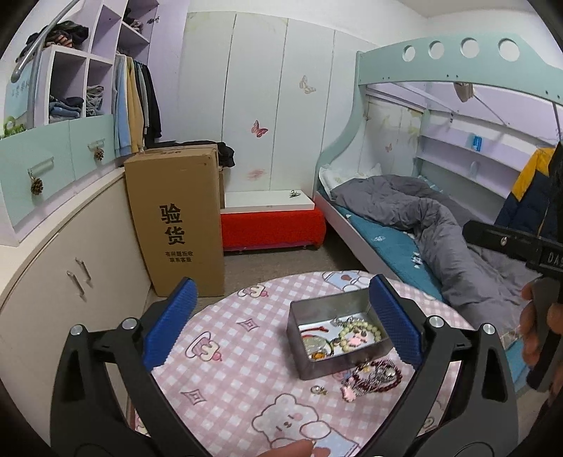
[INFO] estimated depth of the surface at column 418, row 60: 81cm
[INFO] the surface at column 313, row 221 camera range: 156cm
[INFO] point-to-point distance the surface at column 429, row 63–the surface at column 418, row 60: 9cm
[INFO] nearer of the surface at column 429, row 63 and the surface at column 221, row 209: the surface at column 429, row 63
